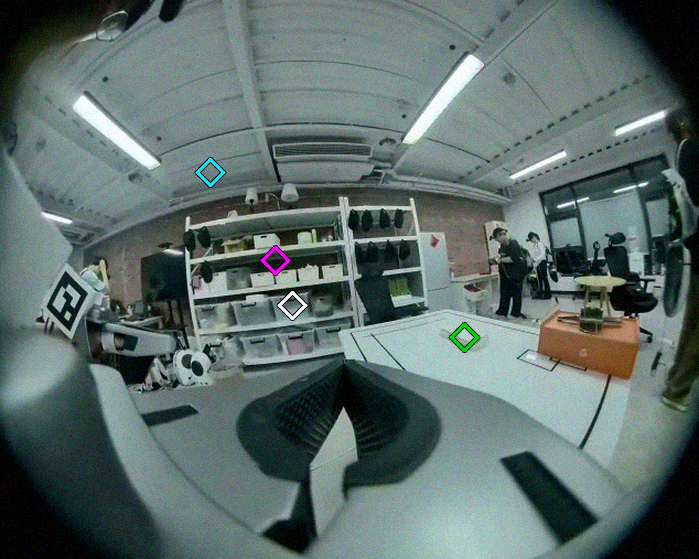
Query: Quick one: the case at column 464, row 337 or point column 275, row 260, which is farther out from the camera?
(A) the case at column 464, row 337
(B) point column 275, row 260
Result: B
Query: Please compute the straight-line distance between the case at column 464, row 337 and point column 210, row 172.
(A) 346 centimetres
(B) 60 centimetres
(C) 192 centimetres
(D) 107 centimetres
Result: A
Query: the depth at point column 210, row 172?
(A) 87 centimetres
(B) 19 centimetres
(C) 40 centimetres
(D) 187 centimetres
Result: D
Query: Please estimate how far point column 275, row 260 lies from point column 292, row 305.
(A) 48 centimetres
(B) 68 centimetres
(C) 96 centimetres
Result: C
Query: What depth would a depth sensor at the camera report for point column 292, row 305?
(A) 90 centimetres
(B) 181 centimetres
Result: B
